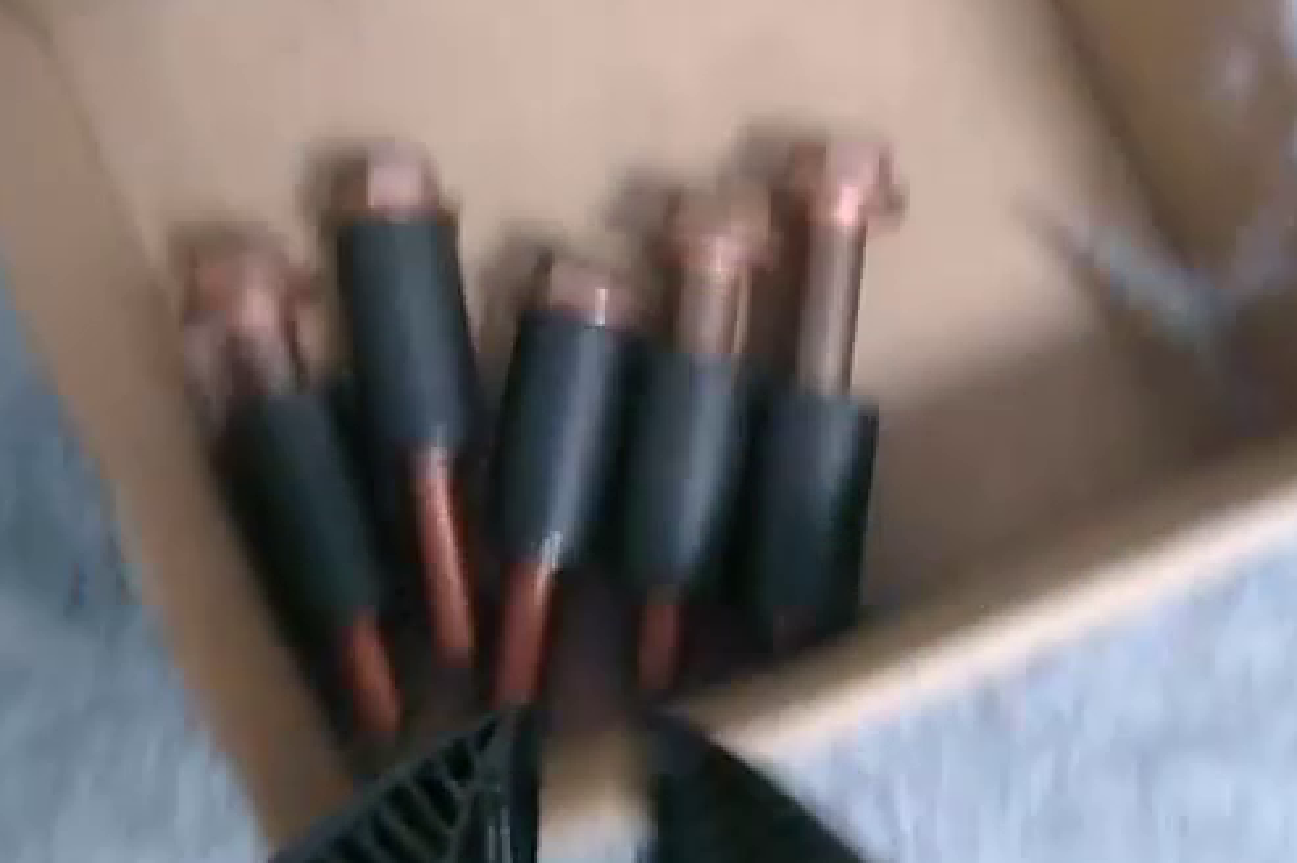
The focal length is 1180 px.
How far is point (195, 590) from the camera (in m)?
0.154
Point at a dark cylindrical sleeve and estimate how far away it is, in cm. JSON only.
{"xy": [398, 264], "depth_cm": 17.5}
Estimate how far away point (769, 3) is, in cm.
19.6
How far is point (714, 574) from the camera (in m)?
0.179
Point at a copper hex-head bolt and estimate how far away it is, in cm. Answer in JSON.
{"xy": [843, 180], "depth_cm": 17.9}
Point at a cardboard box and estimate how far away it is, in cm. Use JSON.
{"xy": [1098, 72], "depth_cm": 18.4}
